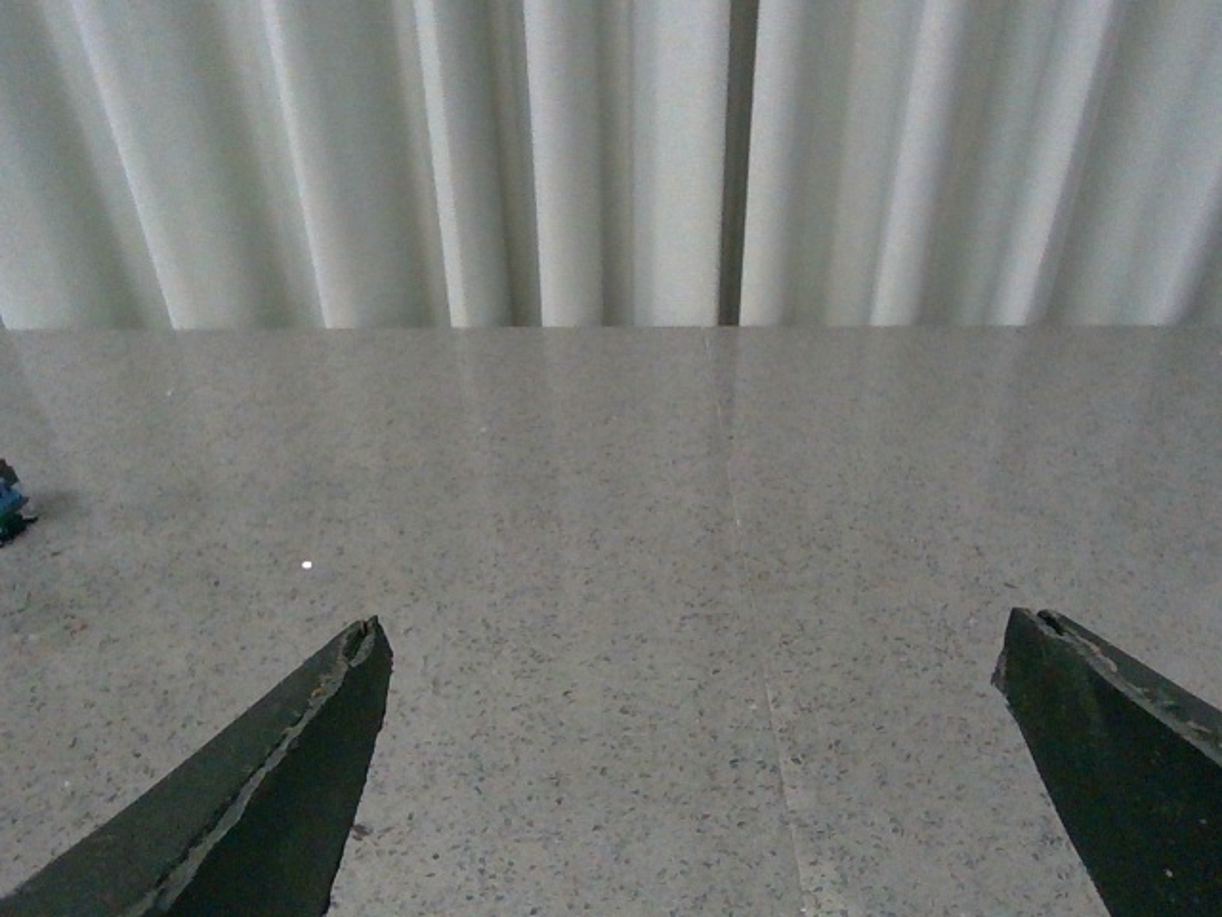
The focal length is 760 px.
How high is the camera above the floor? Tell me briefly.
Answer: It's 9.2 inches up.
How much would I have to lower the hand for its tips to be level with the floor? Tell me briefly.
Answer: The drop is 6.5 inches.
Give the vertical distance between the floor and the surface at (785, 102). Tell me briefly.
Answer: It's 7.2 inches up.
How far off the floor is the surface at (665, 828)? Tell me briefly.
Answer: Its height is 0.0 inches.
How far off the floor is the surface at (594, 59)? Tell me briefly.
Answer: Its height is 8.4 inches.
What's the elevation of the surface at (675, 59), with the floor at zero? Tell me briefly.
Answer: It's 8.4 inches up.
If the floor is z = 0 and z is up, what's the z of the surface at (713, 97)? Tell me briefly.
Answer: Its height is 7.3 inches.
